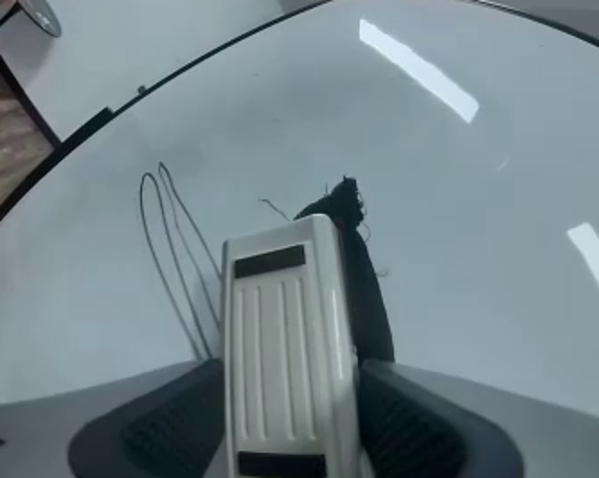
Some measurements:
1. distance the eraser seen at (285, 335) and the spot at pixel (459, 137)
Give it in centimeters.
About 16.5 centimeters apart.
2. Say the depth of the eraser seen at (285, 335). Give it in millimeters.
Maybe 95 millimeters.
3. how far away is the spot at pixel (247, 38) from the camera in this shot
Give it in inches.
I'd estimate 15.6 inches.
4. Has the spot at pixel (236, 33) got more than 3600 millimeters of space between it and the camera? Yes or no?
no
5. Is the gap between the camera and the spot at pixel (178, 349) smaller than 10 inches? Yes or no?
yes
